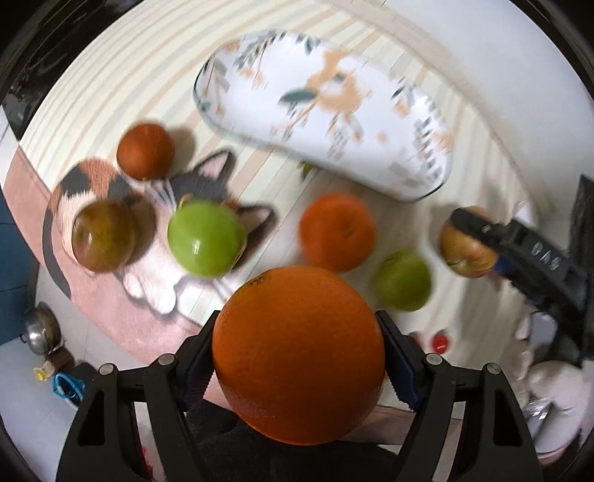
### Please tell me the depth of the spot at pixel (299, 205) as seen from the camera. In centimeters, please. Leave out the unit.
20.0

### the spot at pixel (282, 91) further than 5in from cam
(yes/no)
Yes.

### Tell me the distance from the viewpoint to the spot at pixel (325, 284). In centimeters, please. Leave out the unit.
9.0

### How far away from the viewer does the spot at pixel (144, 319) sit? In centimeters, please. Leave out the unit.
17.6

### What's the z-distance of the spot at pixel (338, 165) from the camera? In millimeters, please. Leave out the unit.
197

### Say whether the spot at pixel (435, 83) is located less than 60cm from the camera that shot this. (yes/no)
Yes.

